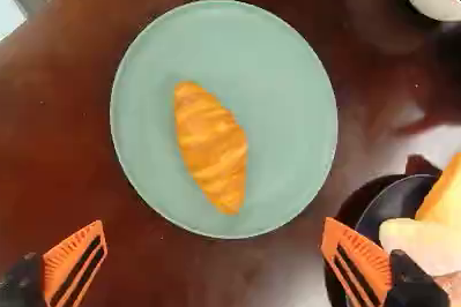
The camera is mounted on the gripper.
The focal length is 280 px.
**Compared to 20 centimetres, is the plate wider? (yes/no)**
yes

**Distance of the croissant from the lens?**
26.4 centimetres

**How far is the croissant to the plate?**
13.1 centimetres

